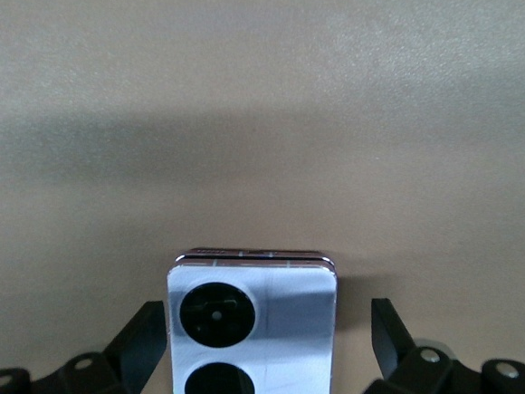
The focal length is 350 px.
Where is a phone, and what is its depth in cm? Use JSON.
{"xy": [252, 321], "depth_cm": 15.2}
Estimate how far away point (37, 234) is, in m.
0.159
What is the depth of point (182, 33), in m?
0.143
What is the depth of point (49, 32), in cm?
14.2
